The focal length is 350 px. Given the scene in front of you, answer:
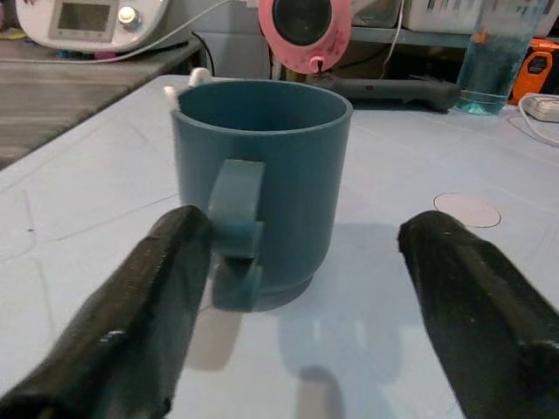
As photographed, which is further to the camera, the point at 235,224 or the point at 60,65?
the point at 60,65

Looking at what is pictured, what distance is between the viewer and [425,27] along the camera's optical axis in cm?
53.1

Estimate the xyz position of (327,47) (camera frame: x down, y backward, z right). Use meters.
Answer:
(-0.230, -0.519, 0.070)

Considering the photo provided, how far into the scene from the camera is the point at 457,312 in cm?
7.3

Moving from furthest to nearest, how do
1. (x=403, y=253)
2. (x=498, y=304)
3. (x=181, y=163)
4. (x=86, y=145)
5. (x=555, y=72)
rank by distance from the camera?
(x=555, y=72), (x=86, y=145), (x=181, y=163), (x=403, y=253), (x=498, y=304)

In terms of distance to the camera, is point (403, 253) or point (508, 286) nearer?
point (508, 286)

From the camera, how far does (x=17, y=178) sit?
0.268 m

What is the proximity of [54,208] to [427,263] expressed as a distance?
0.239m

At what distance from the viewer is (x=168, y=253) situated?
0.072 m

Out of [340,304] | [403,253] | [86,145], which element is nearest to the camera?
[403,253]

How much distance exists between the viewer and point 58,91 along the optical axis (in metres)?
0.465

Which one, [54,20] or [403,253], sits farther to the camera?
[54,20]

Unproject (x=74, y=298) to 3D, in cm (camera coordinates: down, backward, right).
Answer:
(4.6, -17.0, -9.9)

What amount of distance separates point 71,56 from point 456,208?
2.265 feet

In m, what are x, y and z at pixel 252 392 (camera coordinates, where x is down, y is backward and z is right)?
(0.073, -0.135, -0.010)

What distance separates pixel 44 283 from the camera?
0.177m

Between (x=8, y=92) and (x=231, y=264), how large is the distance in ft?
1.640

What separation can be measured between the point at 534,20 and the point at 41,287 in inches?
21.75

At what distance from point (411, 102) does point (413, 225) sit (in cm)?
45.0

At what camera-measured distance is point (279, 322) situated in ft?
0.538

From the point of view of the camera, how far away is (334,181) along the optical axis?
0.505 feet

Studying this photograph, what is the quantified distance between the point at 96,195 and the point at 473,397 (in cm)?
25.3

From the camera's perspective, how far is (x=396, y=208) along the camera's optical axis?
0.260 meters
